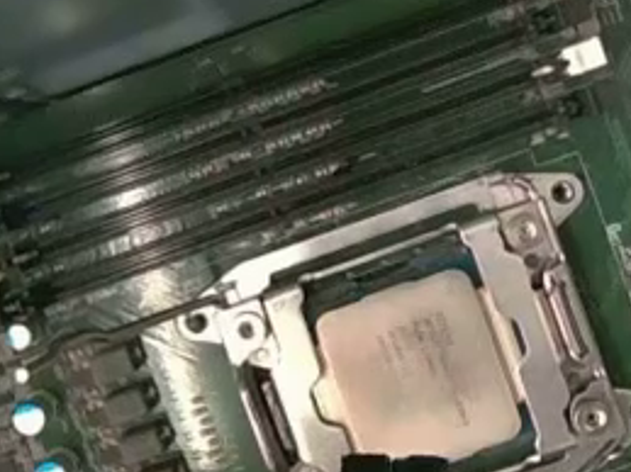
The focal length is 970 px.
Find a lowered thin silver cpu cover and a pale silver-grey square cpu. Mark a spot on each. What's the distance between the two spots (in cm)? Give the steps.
Lowered thin silver cpu cover: pixel (495, 237), depth ≈ 22.6 cm
Pale silver-grey square cpu: pixel (410, 373), depth ≈ 22.6 cm
Difference in the image plane ≈ 3.8 cm
Depth difference = 22.6 − 22.6 = 0.0 cm
Straight-line distance = √(difference in the image plane² + depth difference²) = √(3.8² + 0.0²) = 3.8 cm
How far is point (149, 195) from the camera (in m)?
0.236
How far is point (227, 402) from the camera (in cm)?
23.5
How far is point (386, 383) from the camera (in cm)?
22.6
